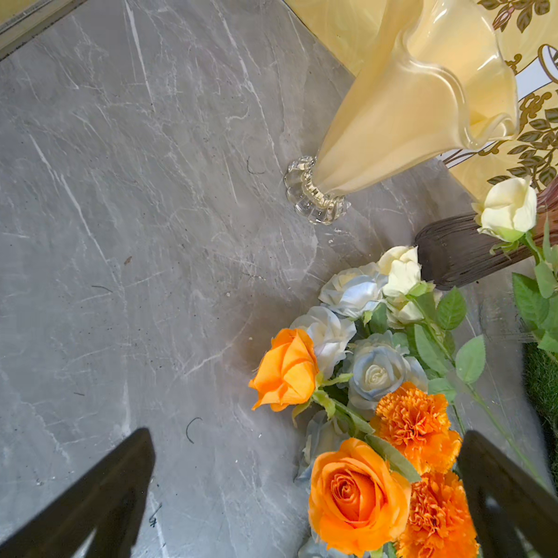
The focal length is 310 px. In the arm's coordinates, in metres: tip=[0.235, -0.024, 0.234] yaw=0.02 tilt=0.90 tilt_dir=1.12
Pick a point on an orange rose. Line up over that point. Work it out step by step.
Orange rose: at (357, 498)
Where the gripper would land: (179, 398)
Offset right in the image ≈ 0.111 m
Offset up in the image ≈ -0.060 m
Image right, in the arm's axes = (cos(yaw), sin(yaw)) = (cos(0.02), sin(0.02)) = (1.000, 0.020)
Image up, in the arm's axes = (-sin(yaw), cos(yaw)) = (-0.020, 1.000)
Move = offset right · image right + offset up · image up = 0.111 · (1.000, 0.020) + (-0.060) · (-0.020, 1.000) = (0.112, -0.058) m
Target = tip + move = (0.235, -0.024) + (0.112, -0.058) = (0.347, -0.082) m
Distance to move = √(0.112² + (-0.058)²) = 0.126 m
Already lined up (within 0.02 m)? 0.126 ≥ 0.02, so no
